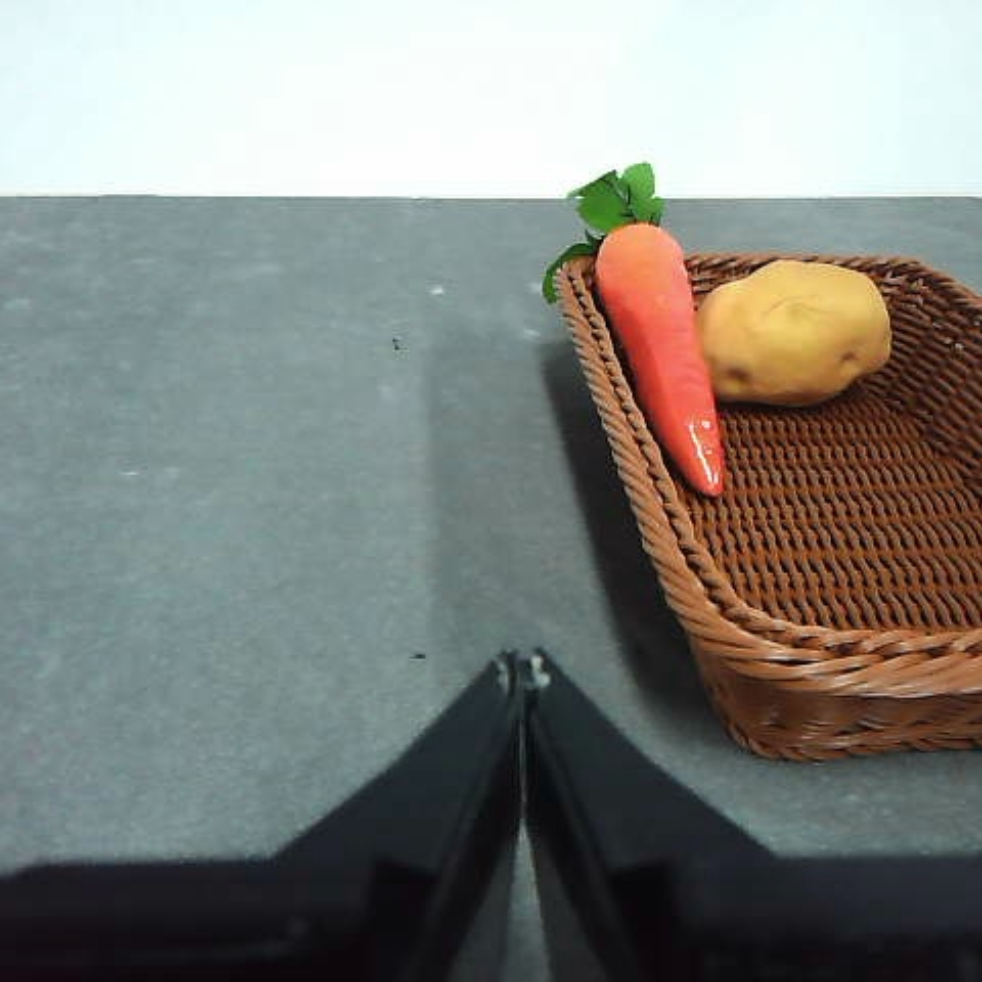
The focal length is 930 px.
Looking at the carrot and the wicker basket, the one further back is the carrot.
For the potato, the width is 0.085 m.
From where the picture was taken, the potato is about 0.401 m away.
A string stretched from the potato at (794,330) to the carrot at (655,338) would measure 0.062 m.
